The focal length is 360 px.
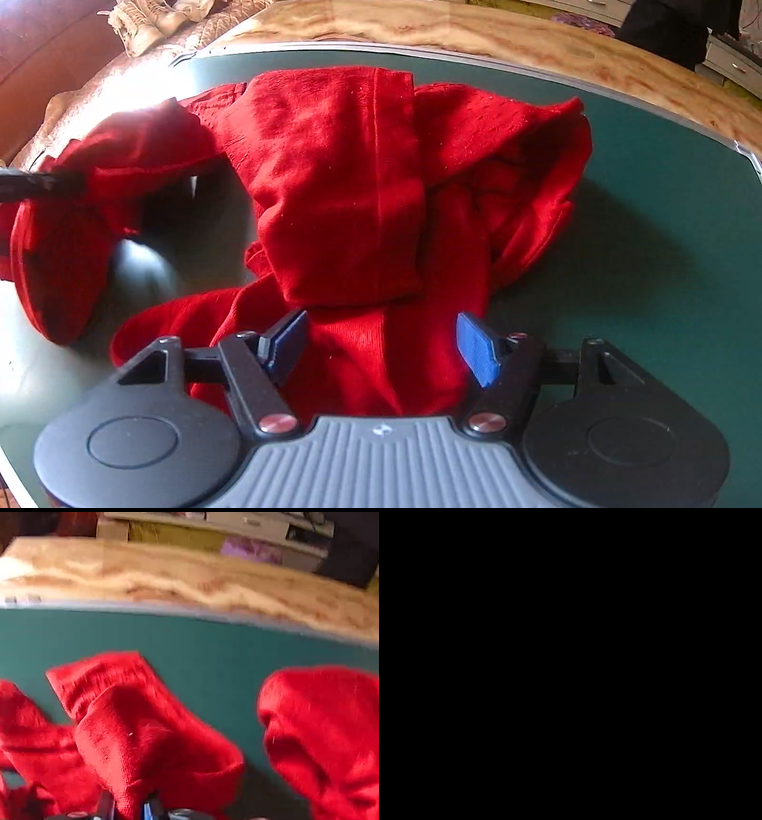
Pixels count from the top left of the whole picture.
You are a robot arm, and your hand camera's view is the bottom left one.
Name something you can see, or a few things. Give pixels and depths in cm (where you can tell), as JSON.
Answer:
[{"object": "crumpled red knit garment", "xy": [139, 734]}, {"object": "green mat", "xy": [220, 647], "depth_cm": 43.9}, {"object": "marbled tabletop", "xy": [173, 576], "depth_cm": 61.6}]

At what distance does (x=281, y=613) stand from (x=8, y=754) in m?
0.496

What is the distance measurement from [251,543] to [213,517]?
1.444 ft

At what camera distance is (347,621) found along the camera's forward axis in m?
0.662

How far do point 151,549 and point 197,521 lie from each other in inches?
51.62

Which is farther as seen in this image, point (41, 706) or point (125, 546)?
point (125, 546)

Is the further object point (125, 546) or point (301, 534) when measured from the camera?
point (301, 534)

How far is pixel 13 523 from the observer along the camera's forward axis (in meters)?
1.274

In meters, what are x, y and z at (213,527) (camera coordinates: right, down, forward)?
(0.155, -0.774, 1.889)

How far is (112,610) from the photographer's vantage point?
447 mm

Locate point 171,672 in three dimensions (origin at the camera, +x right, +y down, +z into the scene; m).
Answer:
(-0.019, 0.007, 0.378)

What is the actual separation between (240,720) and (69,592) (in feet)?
1.050

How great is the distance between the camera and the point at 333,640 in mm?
538

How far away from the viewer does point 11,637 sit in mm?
365

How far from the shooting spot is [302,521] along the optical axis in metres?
1.959

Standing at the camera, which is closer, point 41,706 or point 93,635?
point 41,706

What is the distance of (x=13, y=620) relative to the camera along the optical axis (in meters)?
0.390

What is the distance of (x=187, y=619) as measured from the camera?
0.471m
